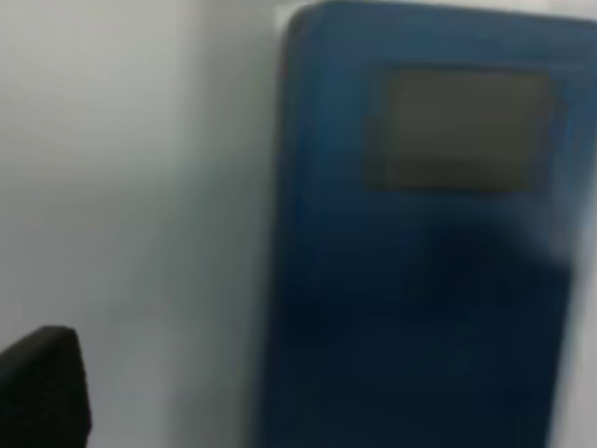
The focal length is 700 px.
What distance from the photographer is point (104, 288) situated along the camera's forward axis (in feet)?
0.62

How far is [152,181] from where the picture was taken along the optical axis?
0.19 metres

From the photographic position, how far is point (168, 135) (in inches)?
7.26

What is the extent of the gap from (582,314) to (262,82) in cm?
10.6

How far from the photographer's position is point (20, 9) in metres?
0.18

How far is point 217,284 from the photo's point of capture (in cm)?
18.8

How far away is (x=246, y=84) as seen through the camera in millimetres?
183

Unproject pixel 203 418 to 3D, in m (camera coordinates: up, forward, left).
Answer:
(-0.052, 0.191, 0.025)

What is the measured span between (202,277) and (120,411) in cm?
4.1

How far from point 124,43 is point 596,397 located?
0.16m

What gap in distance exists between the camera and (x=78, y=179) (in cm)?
18.5

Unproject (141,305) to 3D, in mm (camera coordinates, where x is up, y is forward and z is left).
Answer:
(-21, 189, 41)

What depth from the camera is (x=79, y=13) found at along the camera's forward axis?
7.14 inches

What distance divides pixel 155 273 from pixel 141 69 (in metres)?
0.05

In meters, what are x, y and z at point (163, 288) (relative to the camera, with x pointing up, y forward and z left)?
(-0.017, 0.188, 0.035)

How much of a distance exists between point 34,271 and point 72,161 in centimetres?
3.0

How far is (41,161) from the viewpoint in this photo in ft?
0.61
